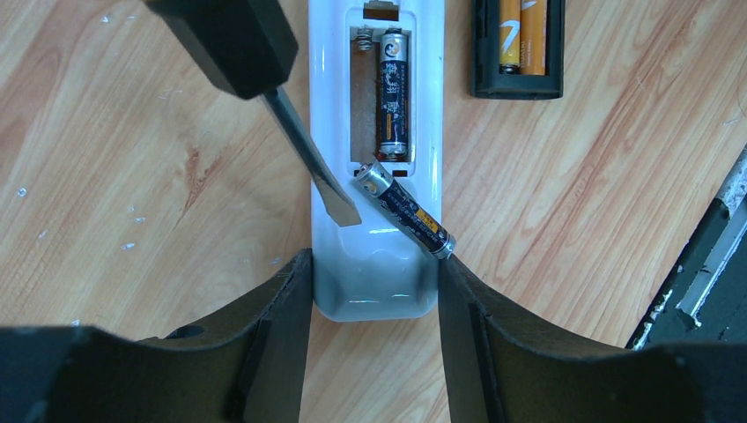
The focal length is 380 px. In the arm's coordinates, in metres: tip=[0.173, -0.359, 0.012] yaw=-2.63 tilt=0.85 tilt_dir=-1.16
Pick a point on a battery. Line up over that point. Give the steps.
Battery: at (397, 203)
Where the gripper would land: (376, 259)
Offset right in the picture ≈ 0.004 m
Offset up in the picture ≈ 0.023 m
Picture right, in the arm's axes = (cos(yaw), sin(yaw)) = (cos(-2.63), sin(-2.63)) = (-0.872, -0.490)
Picture up, in the arm's axes = (-sin(yaw), cos(yaw)) = (0.490, -0.872)
Move = offset right × picture right + offset up × picture up = 0.004 × (-0.872, -0.490) + 0.023 × (0.490, -0.872) = (0.008, -0.022) m
New position = tip + move = (0.173, -0.359) + (0.008, -0.022) = (0.181, -0.381) m
Length of the move = √(0.008² + (-0.022)²) = 0.023 m
Already lined up (within 0.02 m)? 0.023 ≥ 0.02, so no
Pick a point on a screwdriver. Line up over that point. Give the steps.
Screwdriver: at (253, 63)
Where the gripper would land: (376, 259)
Offset right in the picture ≈ -0.028 m
Offset up in the picture ≈ 0.041 m
Picture right, in the arm's axes = (cos(yaw), sin(yaw)) = (cos(-2.63), sin(-2.63)) = (-0.872, -0.490)
Picture up, in the arm's axes = (-sin(yaw), cos(yaw)) = (0.490, -0.872)
Move = offset right × picture right + offset up × picture up = -0.028 × (-0.872, -0.490) + 0.041 × (0.490, -0.872) = (0.045, -0.022) m
New position = tip + move = (0.173, -0.359) + (0.045, -0.022) = (0.218, -0.381) m
Length of the move = √(0.045² + (-0.022)²) = 0.050 m
Already lined up (within 0.02 m)? 0.050 ≥ 0.02, so no
